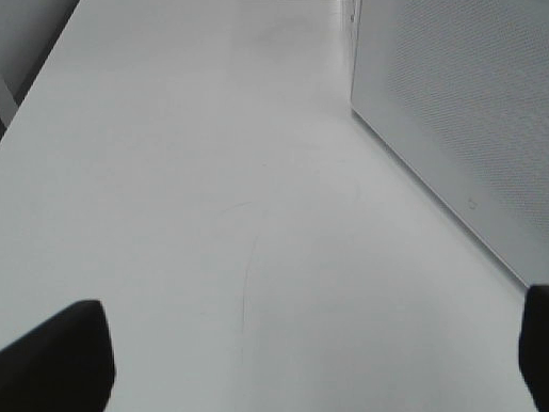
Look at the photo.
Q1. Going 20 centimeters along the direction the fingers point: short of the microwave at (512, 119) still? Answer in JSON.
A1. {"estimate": true}

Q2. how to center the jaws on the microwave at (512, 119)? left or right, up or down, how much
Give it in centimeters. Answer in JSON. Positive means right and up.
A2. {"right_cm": 13.0, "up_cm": 0.7}

